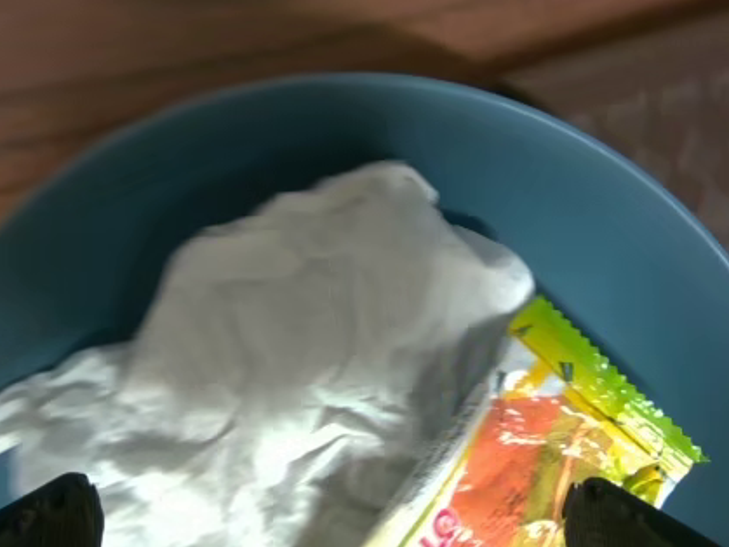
approach-axis distance from the fingertips to the dark brown serving tray at (695, 94) ... 115 mm
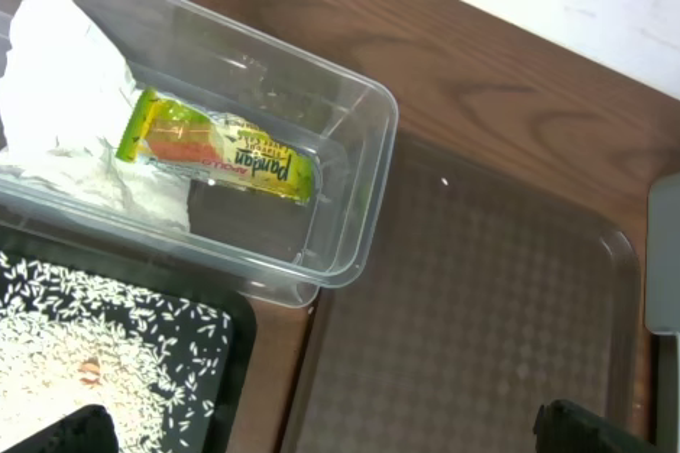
approach-axis distance from the fingertips to the white napkin at (67, 93) ... 245 mm
